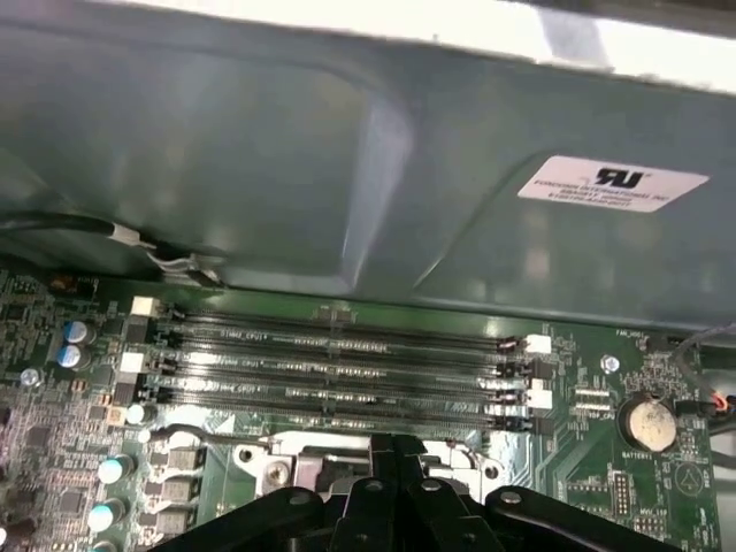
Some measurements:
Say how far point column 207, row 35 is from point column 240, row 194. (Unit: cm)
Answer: 5.3 cm
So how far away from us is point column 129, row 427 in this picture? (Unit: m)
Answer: 0.168 m
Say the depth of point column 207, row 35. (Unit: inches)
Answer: 2.5 in
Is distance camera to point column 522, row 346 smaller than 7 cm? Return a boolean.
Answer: false
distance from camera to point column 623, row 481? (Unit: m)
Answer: 0.183 m
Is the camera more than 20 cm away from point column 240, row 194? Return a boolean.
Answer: false
